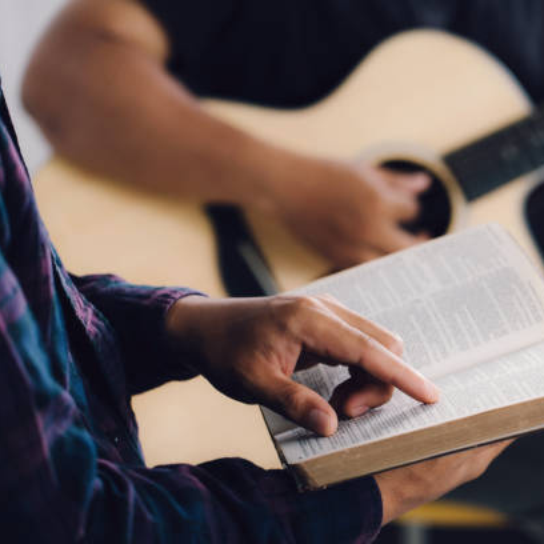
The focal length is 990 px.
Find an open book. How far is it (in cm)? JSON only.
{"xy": [460, 352], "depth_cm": 61.3}
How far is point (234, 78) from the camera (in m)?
0.99
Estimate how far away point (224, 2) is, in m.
0.96
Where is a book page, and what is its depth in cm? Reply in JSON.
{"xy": [455, 394], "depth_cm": 57.0}
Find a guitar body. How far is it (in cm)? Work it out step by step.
Location: (347, 127)
Opposite edges: (135, 403), (491, 59)
Size in pixels = √((491 − 135)² + (403 − 59)²) = 495 px
True size ≈ 46.0 cm
Distance from the camera = focal length × true size ÷ size in pixels = 990 × 46.0 ÷ 495 = 92.0 cm
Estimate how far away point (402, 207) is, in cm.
92.6
